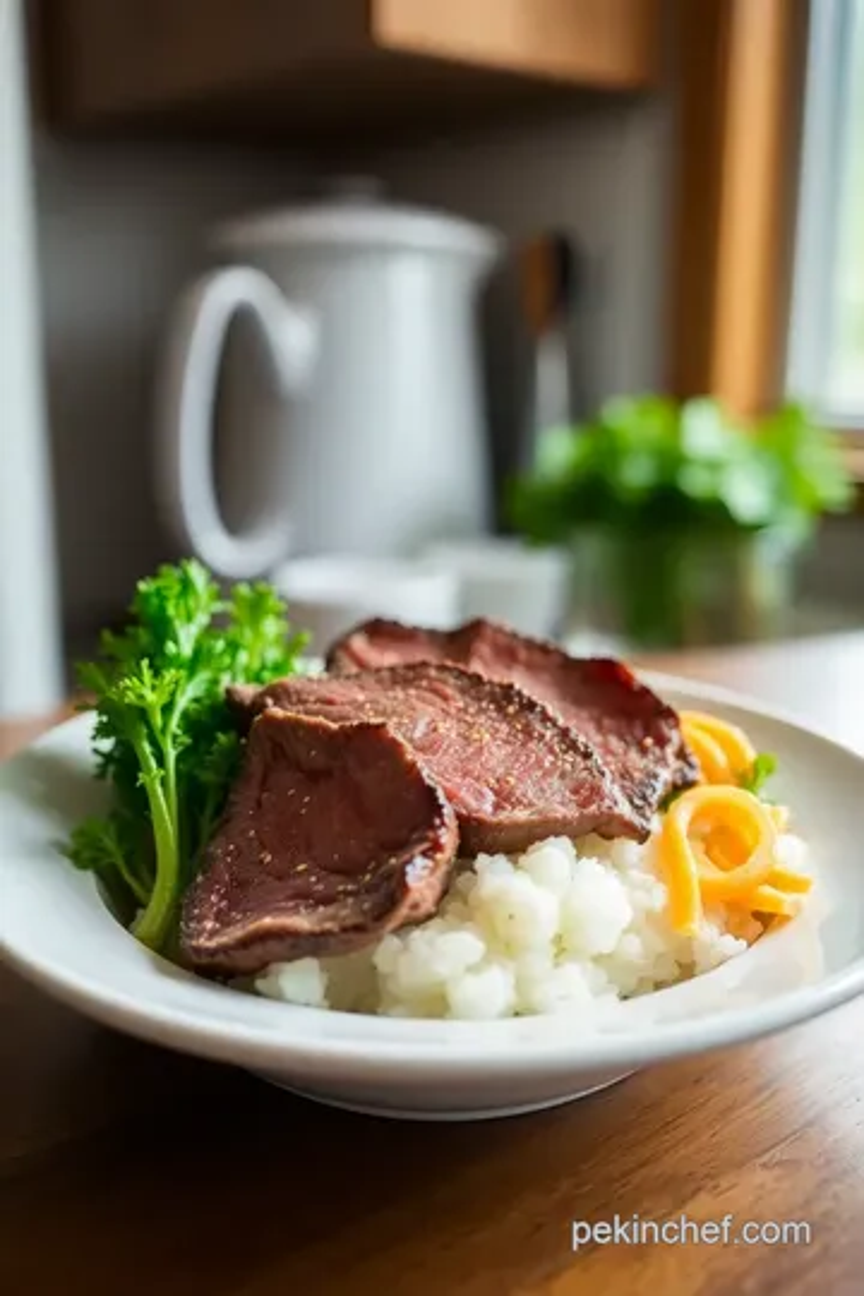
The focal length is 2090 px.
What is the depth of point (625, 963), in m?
0.537
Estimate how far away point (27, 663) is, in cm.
106.5
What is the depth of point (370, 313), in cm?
107.6
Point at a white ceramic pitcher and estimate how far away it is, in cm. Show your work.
Position in the image: (327, 390)
Edges: (236, 577), (414, 212)
Apparent size = √((414 − 236)² + (577 − 212)²) = 406 px
Real size ≈ 21.1 cm
Depth = focal length × real size ÷ apparent size = 2090 × 21.1 ÷ 406 = 108.6 cm
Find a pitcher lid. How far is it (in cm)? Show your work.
Position in the image: (356, 229)
Edges: (217, 226), (500, 236)
Apparent size = √((500 − 217)² + (236 − 226)²) = 283 px
Real size ≈ 14.3 cm
Depth = focal length × real size ÷ apparent size = 2090 × 14.3 ÷ 283 = 105.6 cm
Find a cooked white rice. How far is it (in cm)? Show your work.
Position in the image: (526, 942)
Edges: (258, 990), (800, 865)
Apparent size = √((800 − 258)² + (990 − 865)²) = 556 px
Real size ≈ 14.1 cm
Depth = focal length × real size ÷ apparent size = 2090 × 14.1 ÷ 556 = 53.0 cm
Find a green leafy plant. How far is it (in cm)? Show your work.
Position in the image: (174, 733)
Edges: (140, 939), (212, 579)
Apparent size = √((212 − 140)² + (939 − 579)²) = 367 px
Real size ≈ 10.3 cm
Depth = focal length × real size ÷ apparent size = 2090 × 10.3 ÷ 367 = 58.7 cm
